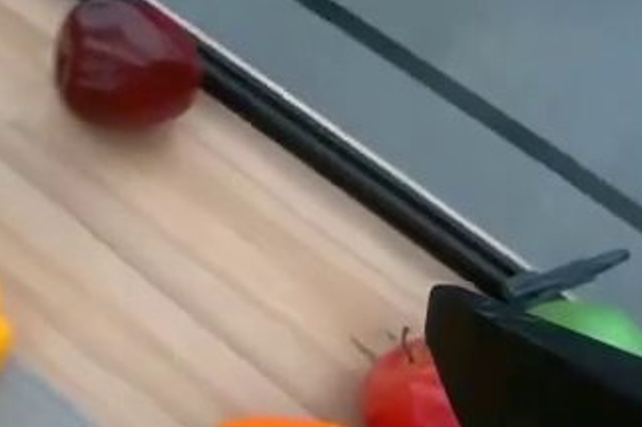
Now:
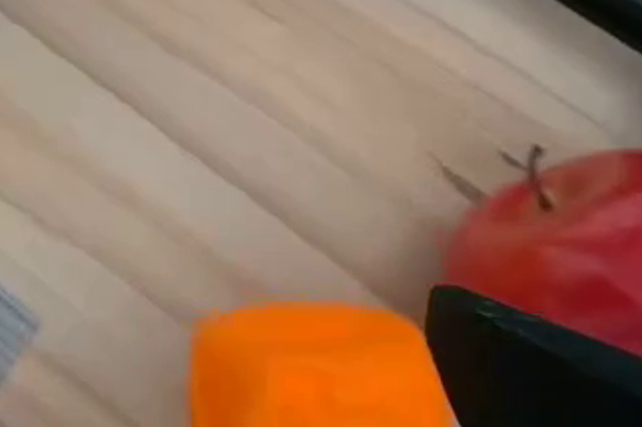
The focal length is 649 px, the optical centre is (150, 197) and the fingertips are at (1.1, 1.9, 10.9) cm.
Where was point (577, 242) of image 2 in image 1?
[428, 378]
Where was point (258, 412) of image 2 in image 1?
out of view
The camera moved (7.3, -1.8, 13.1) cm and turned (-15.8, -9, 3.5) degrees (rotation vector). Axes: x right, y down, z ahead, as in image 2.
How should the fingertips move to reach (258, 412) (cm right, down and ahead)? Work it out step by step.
Match in image 1: out of view, so can't triangulate
Depth ≈ 16.1 cm
Right of the camera = (x - centre x) * depth / focal length = (258 - 150) * 16.1 / 649 = 2.7 cm
Down from the camera = (y - centre y) * depth / focal length = (412 - 197) * 16.1 / 649 = 5.3 cm
From the fingertips = (right, down, depth) - fingertips = (2.7, 5.3, 16.1) - (1.1, 1.9, 10.9) = (1.6, 3.4, 5.2) cm
Between the fingers? no
